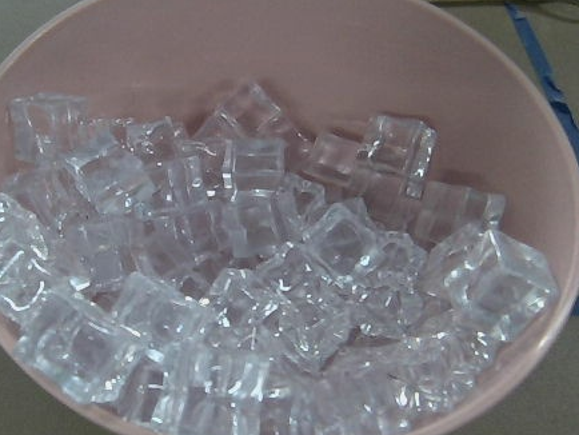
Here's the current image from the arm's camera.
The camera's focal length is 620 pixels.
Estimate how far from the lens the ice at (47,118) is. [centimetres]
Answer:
23.5 cm
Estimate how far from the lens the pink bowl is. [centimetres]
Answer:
26.2 cm
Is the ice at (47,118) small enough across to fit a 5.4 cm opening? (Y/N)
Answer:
Y
